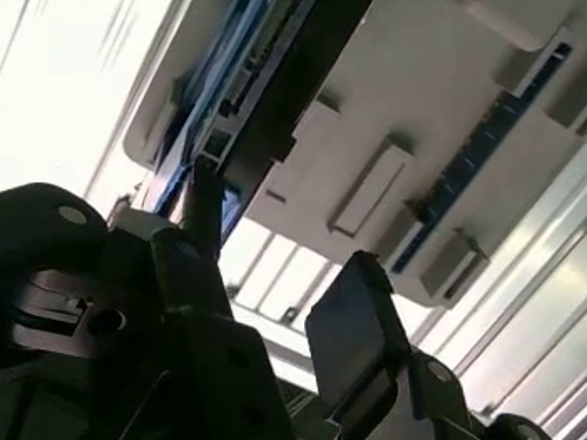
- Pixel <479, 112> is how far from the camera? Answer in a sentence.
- It's roughly 35.4 cm from the lens.
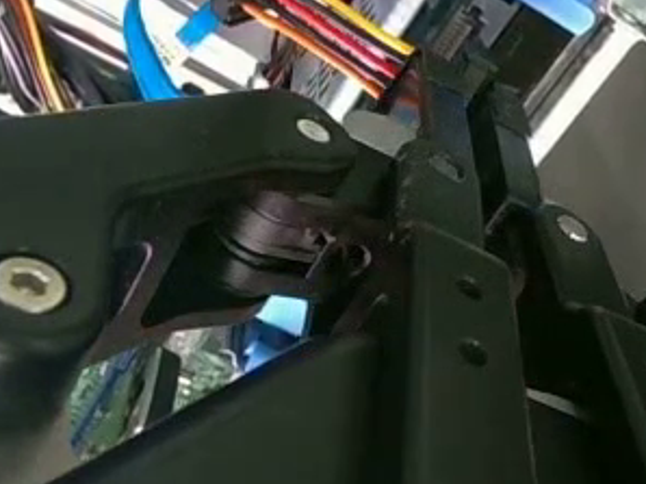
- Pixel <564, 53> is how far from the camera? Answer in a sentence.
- It's roughly 16.9 cm from the lens.
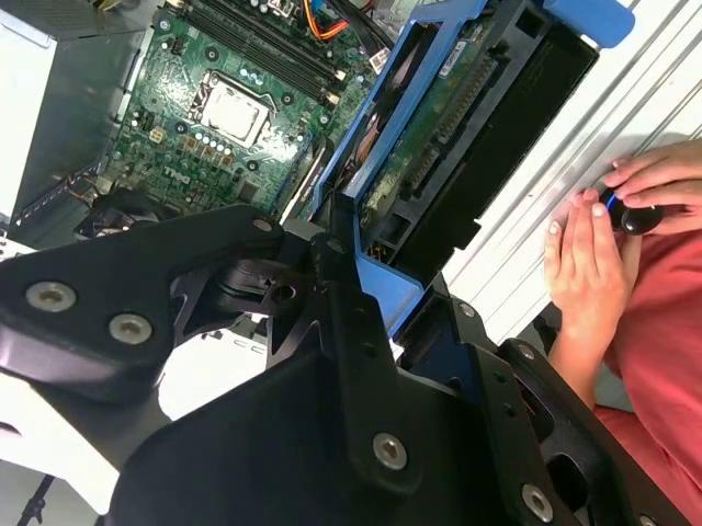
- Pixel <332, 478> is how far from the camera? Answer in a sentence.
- It's roughly 6.6 cm from the lens.
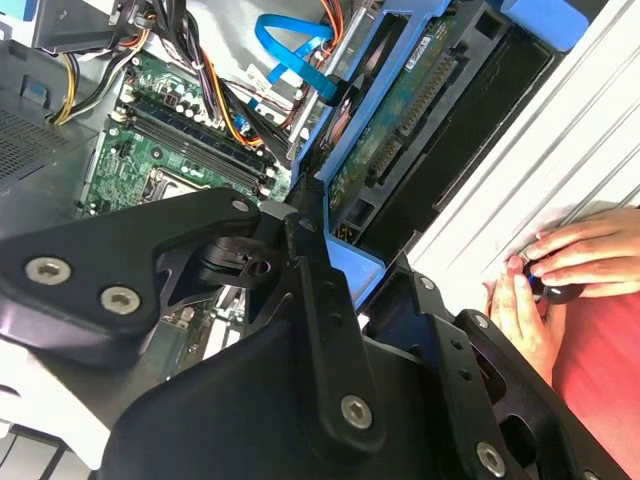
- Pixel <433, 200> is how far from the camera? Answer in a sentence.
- It's roughly 12.0 cm from the lens.
